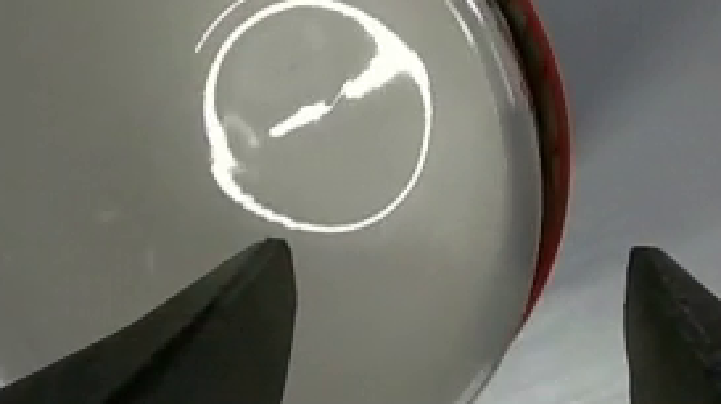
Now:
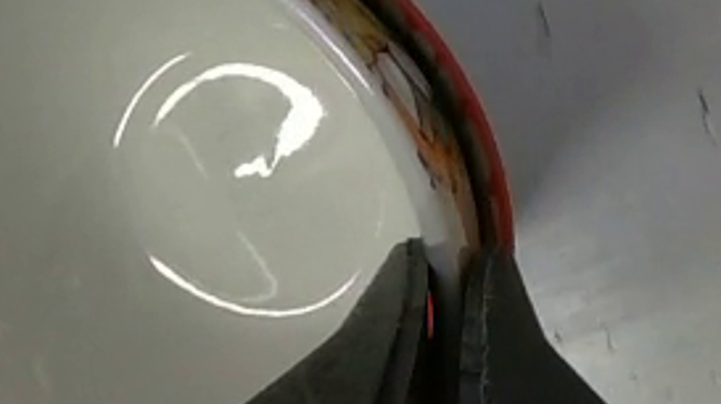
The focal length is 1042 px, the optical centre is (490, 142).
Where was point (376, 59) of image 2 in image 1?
moved
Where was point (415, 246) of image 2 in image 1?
on the gripper
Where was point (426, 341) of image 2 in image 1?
on the gripper
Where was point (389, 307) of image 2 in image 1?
on the gripper
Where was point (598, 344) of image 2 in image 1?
out of view
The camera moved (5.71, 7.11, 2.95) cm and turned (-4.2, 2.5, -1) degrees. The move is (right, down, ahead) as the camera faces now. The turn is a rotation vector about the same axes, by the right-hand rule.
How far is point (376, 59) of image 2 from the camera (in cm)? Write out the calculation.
Same point in image 1: it moved, so can't triangulate
Estimated depth ≈ 13.6 cm
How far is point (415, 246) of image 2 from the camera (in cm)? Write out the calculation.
Same point in image 1: it moves with the camera, so can't triangulate
Estimated depth ≈ 13.8 cm
